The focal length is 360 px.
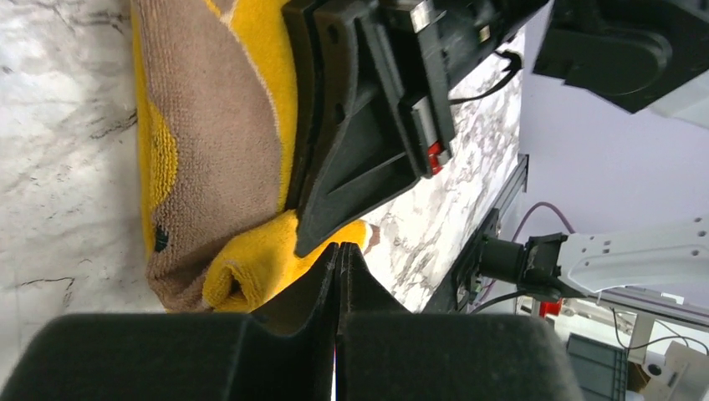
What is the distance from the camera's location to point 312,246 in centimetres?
19.7

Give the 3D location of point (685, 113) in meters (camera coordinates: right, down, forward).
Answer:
(0.179, -0.050, 0.196)

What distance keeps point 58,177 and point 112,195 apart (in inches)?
0.69

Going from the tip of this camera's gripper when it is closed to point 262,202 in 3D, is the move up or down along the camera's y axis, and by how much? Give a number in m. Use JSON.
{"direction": "up", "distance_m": 0.020}

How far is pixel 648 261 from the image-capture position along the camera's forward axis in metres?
0.367

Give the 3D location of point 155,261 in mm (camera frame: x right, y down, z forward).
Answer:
(-80, 22, 142)

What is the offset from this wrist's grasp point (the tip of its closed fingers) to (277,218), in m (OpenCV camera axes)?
(-0.034, -0.012, 0.035)

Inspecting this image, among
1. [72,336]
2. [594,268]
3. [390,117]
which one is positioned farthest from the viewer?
[594,268]

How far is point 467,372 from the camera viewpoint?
0.100ft

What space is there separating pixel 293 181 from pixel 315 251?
0.144 feet

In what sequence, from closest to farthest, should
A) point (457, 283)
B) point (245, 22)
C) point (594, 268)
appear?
point (245, 22)
point (594, 268)
point (457, 283)

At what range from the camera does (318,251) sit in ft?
0.682

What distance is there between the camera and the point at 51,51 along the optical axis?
0.372 feet

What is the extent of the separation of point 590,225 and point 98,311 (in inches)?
34.02

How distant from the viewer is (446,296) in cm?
48.6

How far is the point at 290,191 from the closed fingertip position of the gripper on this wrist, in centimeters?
5.6

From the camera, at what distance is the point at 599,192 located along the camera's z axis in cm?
71.8

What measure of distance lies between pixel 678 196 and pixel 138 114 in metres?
0.832

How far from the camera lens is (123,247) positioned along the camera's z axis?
0.141m

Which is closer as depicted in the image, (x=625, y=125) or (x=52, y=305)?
(x=52, y=305)

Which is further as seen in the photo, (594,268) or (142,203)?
(594,268)

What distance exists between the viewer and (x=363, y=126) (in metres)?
0.179

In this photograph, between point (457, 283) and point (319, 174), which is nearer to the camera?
point (319, 174)

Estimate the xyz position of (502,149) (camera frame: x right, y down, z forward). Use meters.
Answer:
(0.240, -0.093, 0.603)

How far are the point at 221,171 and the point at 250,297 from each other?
0.181 feet

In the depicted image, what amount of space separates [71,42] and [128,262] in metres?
0.081

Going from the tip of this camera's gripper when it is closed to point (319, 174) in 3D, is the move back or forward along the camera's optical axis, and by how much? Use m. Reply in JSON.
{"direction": "forward", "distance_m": 0.027}
